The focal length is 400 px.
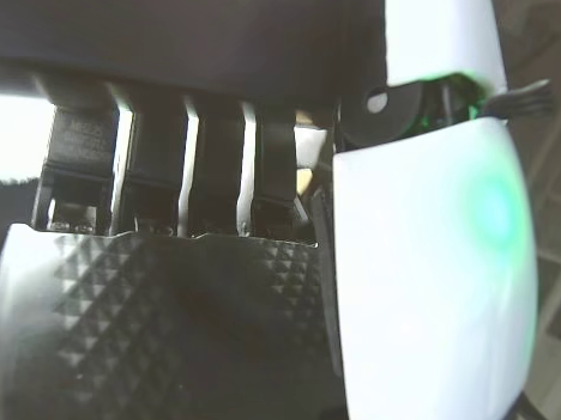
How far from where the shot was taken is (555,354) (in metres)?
2.211

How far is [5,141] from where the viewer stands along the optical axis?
14.39 inches

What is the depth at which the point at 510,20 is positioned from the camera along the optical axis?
187.0 centimetres

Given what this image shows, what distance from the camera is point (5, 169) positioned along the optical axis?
1.251 feet

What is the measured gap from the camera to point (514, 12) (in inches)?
72.75

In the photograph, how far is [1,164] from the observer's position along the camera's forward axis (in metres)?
0.376
